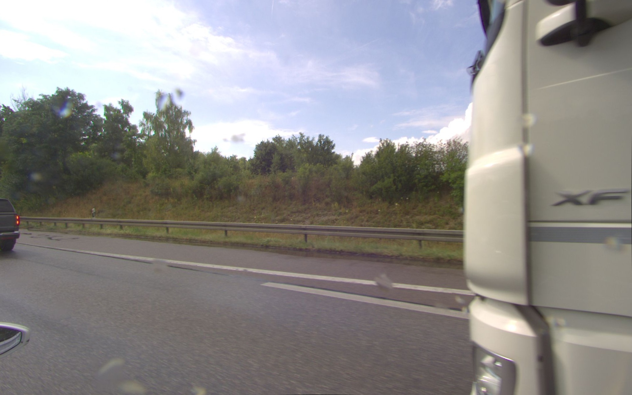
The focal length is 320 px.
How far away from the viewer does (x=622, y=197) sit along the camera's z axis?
1.05 metres

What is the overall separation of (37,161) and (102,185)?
624 cm

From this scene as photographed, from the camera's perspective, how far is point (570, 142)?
4.03 feet

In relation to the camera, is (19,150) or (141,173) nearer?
(19,150)

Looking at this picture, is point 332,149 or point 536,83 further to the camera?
point 332,149

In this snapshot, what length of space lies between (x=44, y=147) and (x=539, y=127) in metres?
41.1

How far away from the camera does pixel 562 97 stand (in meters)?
1.00

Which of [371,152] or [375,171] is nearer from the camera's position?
[375,171]

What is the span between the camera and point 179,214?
24.2 metres

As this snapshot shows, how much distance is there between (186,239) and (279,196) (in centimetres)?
890

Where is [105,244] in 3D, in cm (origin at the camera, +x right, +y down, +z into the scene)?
(-806, 152, 1237)

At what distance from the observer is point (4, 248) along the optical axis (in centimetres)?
1025

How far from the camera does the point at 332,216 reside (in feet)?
59.6

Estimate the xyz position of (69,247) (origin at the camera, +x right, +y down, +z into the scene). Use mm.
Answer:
(-8979, 1521, 11777)

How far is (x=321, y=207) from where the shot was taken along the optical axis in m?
19.5

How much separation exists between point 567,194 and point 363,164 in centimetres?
1981

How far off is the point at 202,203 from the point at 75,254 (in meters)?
14.7

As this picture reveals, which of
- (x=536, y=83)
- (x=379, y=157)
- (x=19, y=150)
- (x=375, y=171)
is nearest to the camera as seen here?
(x=536, y=83)

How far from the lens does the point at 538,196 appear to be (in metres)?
1.18

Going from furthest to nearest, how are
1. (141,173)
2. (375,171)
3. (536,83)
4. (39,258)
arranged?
(141,173), (375,171), (39,258), (536,83)

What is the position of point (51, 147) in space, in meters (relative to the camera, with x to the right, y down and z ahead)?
(-26.24, -5.30, 31.96)

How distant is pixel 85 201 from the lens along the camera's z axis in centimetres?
3013

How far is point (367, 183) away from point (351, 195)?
1.26 m
